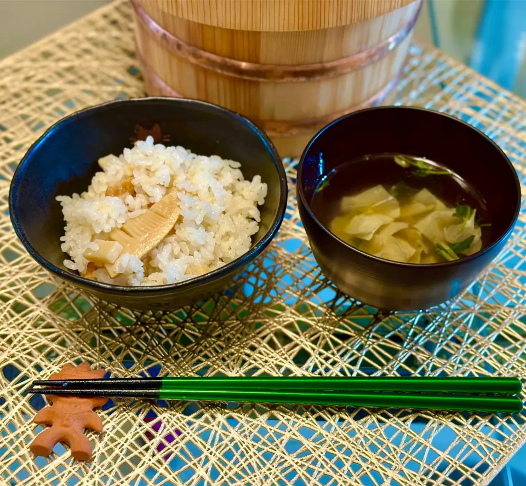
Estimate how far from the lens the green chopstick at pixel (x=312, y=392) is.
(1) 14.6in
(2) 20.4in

(1)

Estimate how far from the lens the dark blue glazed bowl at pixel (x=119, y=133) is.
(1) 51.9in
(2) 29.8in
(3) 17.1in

(3)

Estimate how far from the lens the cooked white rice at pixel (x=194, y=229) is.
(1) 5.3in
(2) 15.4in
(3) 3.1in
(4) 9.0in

(2)

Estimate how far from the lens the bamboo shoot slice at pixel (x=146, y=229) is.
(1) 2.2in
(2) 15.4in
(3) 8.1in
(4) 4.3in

(2)

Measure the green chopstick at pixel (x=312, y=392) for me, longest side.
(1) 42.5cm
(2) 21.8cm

(2)

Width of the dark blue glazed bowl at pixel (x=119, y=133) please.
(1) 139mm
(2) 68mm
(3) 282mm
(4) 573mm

(1)

